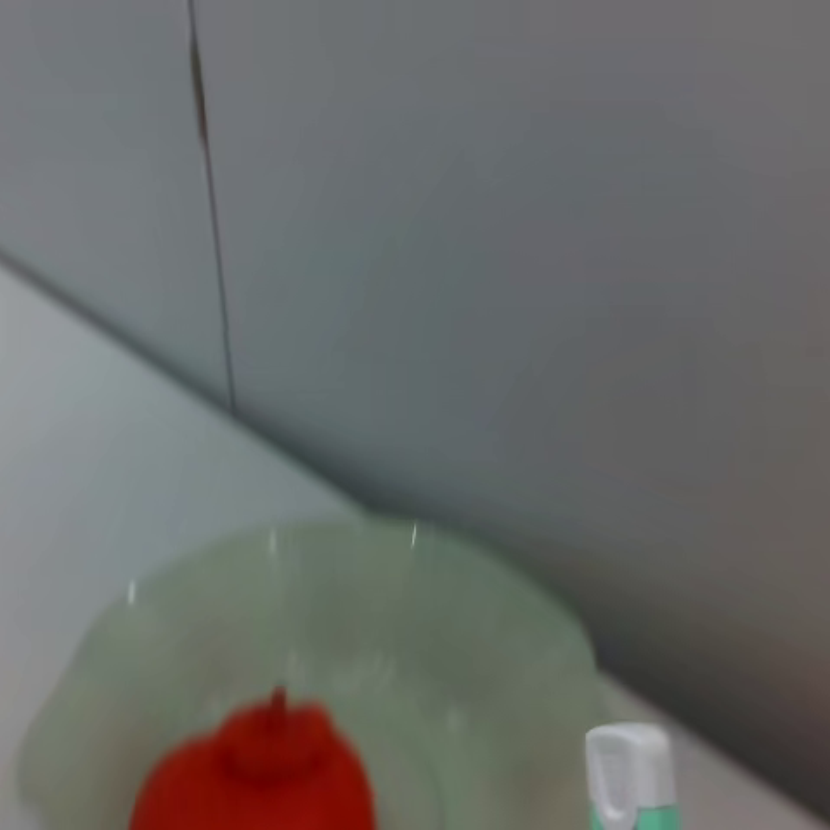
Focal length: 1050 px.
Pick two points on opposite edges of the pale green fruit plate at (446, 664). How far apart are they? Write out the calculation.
True size: about 20.7 cm
Opposite edges: (64, 674), (595, 674)
Apparent size = 595 - 64 = 531 px
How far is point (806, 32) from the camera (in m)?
0.31
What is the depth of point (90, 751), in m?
0.40
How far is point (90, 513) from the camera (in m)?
0.56
